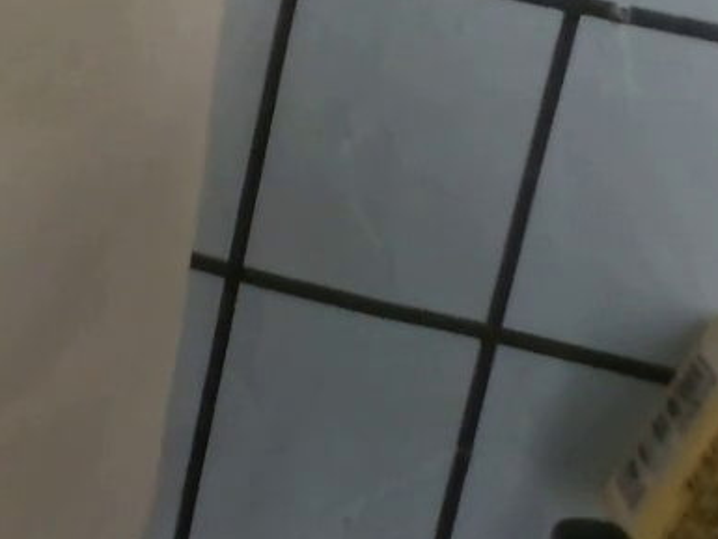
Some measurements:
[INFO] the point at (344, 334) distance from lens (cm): 21.6
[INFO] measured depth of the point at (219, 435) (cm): 22.1
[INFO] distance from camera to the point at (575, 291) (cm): 21.2
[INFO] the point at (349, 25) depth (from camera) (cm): 21.3
